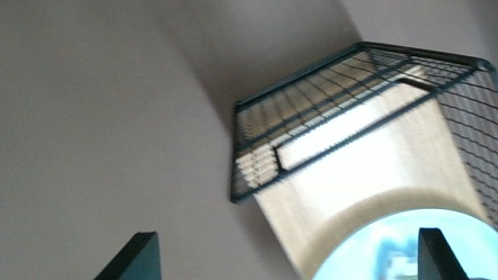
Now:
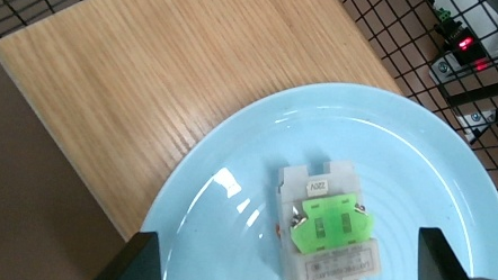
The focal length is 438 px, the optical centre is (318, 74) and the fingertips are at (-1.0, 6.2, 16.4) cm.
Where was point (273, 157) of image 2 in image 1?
[387, 238]
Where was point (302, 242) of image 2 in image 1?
out of view
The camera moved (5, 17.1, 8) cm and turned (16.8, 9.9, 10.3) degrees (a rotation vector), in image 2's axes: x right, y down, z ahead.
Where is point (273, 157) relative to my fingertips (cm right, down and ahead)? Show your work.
Match in image 1: (387, 238)
Lens distortion: small
Corrected for the turn = (387, 238) rotated by (-16.8, -9.9, -10.3) degrees = (361, 391)
Parallax in y = 391 - 157 = 234 px
Pixels from centre = 391 - 74 = 317 px
Depth = (focal length × move down - pixels from centre × move ahead) / parallax = (438 × 17.1 - 317 × 8) / 234 = (7489.8 - 2536) / 234 = 4953.8 / 234 = 21.2 cm
Right of the camera = (x - centre x) × depth / focal length = (273 - 318) × 21.2 / 438 = -2.2 cm
Down from the camera = (y - centre y) × depth / focal length = (157 - 74) × 21.2 / 438 = 4.0 cm
From the fingertips = (right, down, depth) - fingertips = (-2.2, 4.0, 21.2) - (-1.0, 6.2, 16.4) = (-1.2, -2.2, 4.8) cm
Is that point where the fingertips would close? no
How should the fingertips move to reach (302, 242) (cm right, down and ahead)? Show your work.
Match in image 1: out of view, so can't triangulate
Depth by eye ≈ 17.6 cm
Right of the camera = (x - centre x) × depth / focal length = (302 - 318) × 17.6 / 438 = -0.6 cm
Down from the camera = (y - centre y) × depth / focal length = (242 - 74) × 17.6 / 438 = 6.8 cm
From the fingertips = (right, down, depth) - fingertips = (-0.6, 6.8, 17.6) - (-1.0, 6.2, 16.4) = (0.4, 0.6, 1.2) cm
Is that point where the fingertips would close? maybe
